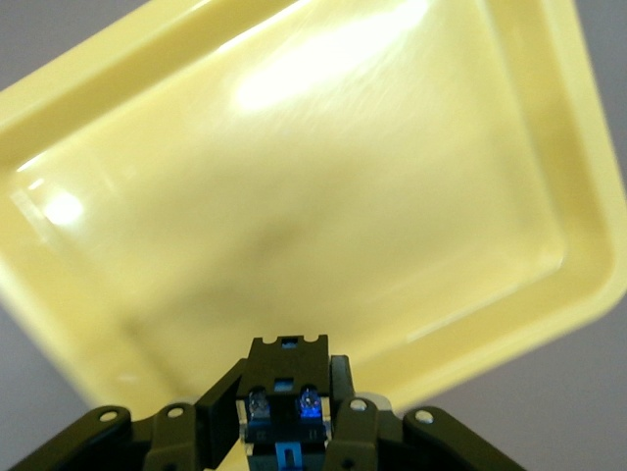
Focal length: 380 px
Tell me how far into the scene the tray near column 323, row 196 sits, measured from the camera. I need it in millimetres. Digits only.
229

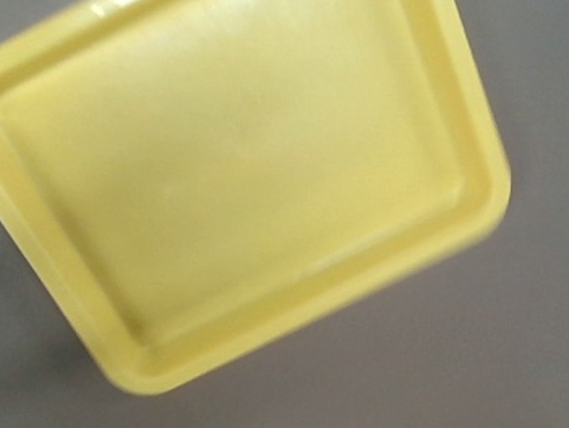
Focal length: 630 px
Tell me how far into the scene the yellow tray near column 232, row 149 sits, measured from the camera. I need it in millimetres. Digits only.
452

